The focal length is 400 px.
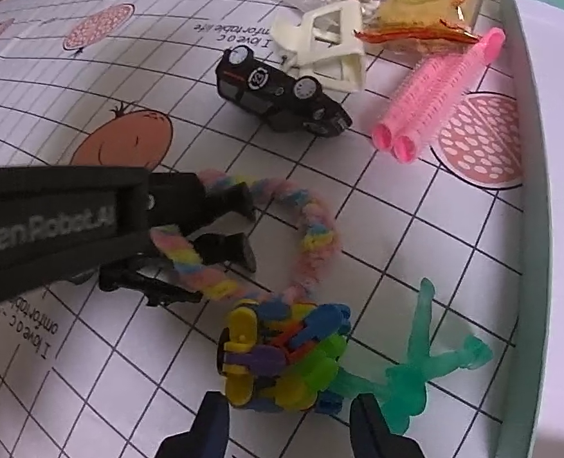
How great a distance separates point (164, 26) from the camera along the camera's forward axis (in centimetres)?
27.2

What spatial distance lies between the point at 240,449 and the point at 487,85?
0.223m

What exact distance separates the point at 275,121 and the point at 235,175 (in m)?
0.033

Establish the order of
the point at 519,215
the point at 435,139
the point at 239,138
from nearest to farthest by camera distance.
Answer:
1. the point at 519,215
2. the point at 435,139
3. the point at 239,138

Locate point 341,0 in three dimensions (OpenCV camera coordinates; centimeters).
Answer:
(3.5, -13.8, 20.5)

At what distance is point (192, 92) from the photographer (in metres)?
0.226

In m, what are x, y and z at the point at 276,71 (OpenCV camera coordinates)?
(-0.003, -0.074, 0.175)

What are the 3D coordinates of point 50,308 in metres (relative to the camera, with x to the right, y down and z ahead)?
(-0.123, 0.038, 0.180)

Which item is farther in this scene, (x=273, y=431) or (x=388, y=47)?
(x=388, y=47)

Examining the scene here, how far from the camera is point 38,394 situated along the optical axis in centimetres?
16.1

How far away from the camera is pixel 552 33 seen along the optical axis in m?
0.202

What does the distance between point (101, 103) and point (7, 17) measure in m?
0.414

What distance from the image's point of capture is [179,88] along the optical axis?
0.757 ft

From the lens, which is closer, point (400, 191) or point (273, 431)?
point (273, 431)

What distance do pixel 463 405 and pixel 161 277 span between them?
136 millimetres

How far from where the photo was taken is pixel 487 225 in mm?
157

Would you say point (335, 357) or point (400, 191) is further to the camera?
point (400, 191)

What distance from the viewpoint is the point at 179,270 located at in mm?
148

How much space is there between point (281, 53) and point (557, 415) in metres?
0.230

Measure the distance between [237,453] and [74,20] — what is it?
0.416 m

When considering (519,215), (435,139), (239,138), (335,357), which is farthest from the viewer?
(239,138)

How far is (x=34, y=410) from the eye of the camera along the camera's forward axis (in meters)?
0.157

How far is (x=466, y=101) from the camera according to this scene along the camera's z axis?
18.8 centimetres
